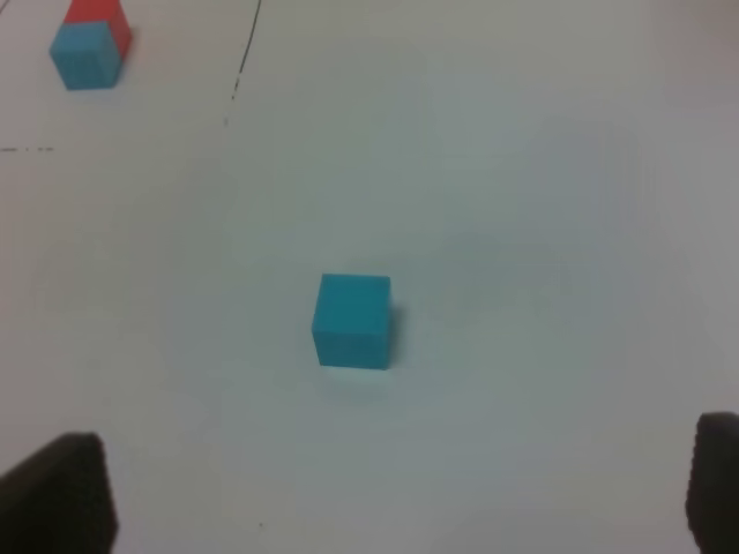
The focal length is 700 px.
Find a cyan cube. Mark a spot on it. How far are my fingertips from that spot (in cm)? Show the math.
Where the fingertips would meet: at (386, 453), depth ≈ 12.0 cm
Cyan cube: at (352, 306), depth ≈ 39.1 cm
Forward = object depth - fingertip depth = 39.1 - 12.0 = 27.1 cm
Right of the fingertips ≈ -1.3 cm
Down from the fingertips ≈ -1.4 cm
Straight-line distance = √(forward² + right² + down²) = √(27.1² + (-1.3)² + (-1.4)²) = 27.2 cm
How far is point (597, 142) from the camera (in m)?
0.528
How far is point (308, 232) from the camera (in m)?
0.479
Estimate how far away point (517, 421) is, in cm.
38.7
